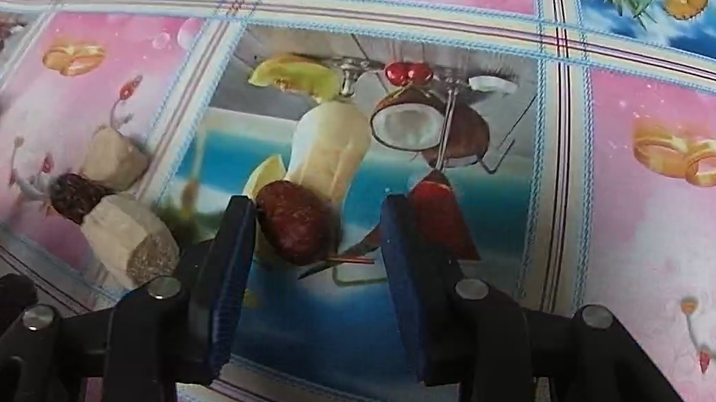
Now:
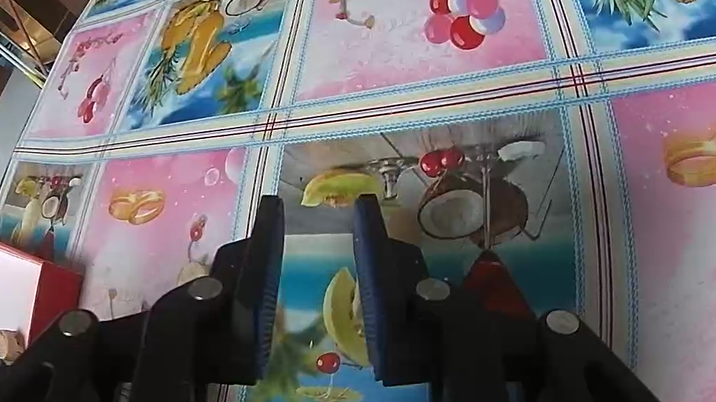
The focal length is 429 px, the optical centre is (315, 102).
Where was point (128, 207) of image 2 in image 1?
[63, 58]
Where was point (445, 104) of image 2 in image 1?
[423, 24]
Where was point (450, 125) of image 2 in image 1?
[424, 43]
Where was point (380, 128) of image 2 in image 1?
[352, 29]
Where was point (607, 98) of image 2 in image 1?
[586, 66]
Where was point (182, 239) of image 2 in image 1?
[110, 95]
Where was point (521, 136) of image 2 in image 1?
[495, 72]
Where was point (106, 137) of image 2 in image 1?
out of view
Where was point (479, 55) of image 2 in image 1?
out of view
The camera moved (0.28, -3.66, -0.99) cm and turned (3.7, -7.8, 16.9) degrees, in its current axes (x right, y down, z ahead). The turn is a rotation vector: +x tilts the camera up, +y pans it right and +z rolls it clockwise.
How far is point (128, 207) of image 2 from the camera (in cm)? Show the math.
In image 1: (63, 58)
Lens distortion: too large to triangulate
Estimated depth ~ 23.4 cm
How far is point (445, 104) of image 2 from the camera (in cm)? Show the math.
In image 1: (423, 24)
Lens distortion: small
With the camera's turn undone = (423, 24) rotated by (-3.7, 7.8, -16.9) degrees = (460, 12)
Disparity in y = 12 - 104 = -92 px
Pixels from centre = 12 - 102 = -90 px
Depth = (focal length * move down - pixels from centre * move ahead) / disparity = (429 * (-3.66) - (-90) * (-0.99)) / (-92) = (-1570.14 - 89.1) / (-92) = -1659.24 / (-92) = 18.0 cm
